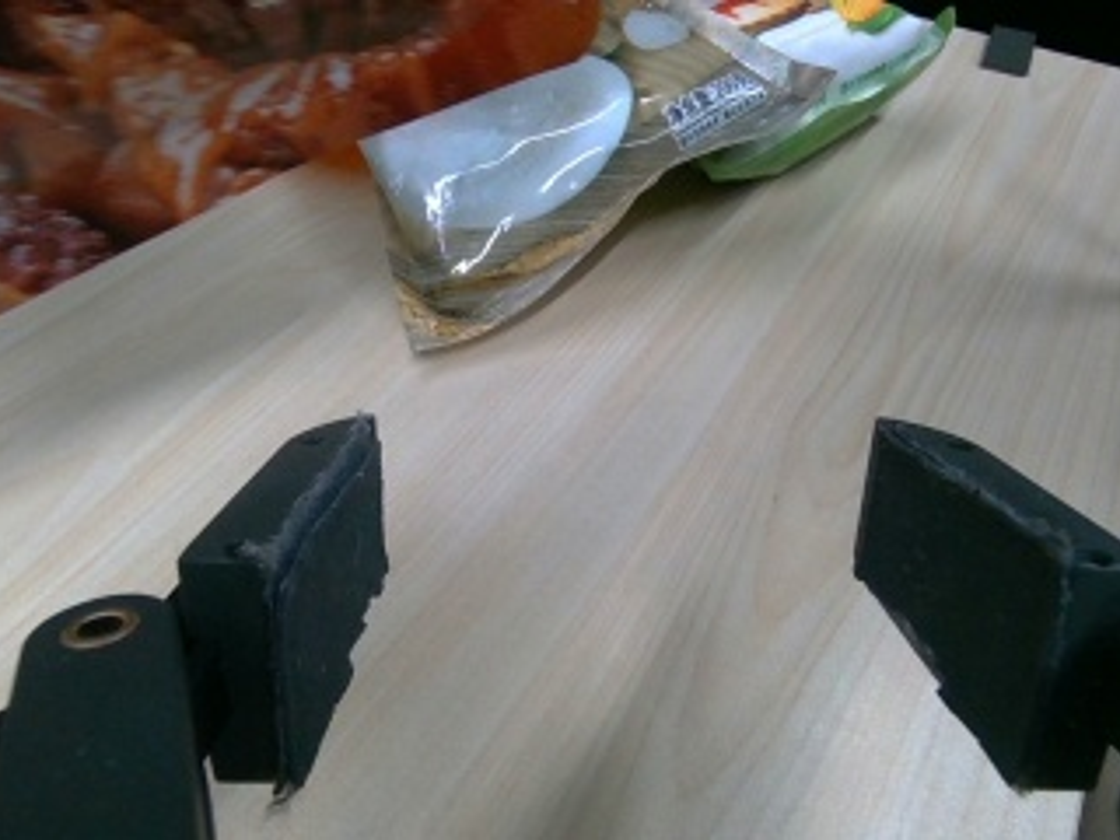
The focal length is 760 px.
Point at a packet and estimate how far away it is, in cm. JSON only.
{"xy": [512, 176], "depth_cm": 22.7}
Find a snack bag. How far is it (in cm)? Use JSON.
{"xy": [852, 36], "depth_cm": 26.3}
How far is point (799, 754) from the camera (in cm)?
15.3
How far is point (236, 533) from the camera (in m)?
0.07
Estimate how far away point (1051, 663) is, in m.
0.07
